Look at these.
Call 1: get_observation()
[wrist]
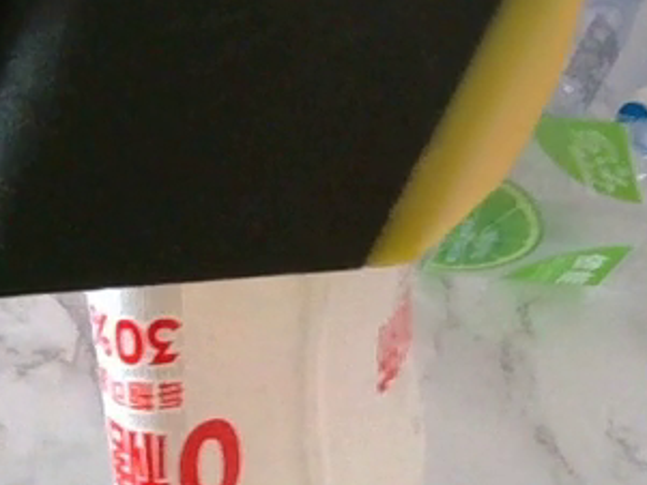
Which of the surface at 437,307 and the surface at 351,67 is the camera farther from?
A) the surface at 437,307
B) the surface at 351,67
A
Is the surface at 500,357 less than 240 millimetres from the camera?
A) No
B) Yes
A
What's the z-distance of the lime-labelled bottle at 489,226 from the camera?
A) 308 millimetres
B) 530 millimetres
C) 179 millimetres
A
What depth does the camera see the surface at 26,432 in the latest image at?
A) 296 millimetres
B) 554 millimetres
A
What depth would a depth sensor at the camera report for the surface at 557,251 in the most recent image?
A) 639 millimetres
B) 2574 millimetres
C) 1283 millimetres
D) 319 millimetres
D
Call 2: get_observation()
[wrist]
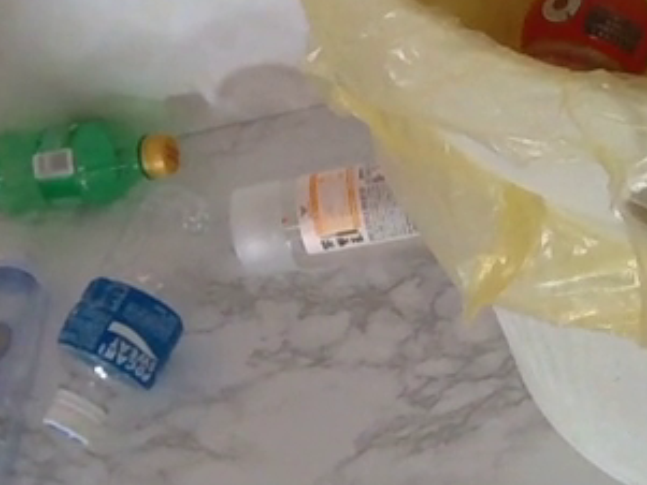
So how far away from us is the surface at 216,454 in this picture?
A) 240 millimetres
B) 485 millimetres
B
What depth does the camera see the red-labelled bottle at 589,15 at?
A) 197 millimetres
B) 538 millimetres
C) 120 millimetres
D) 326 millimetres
D
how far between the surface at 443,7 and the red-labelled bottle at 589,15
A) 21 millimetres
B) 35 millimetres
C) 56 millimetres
C
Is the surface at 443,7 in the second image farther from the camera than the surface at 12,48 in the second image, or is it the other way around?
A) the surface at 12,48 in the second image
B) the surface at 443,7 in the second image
A
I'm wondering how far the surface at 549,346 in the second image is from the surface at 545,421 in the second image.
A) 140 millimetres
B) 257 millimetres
A
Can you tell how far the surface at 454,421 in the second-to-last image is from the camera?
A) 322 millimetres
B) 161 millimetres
A
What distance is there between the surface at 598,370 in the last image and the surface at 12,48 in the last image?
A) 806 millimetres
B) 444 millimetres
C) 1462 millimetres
B
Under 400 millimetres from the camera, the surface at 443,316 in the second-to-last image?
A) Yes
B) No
A
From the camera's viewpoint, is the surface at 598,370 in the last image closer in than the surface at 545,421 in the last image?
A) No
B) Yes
B
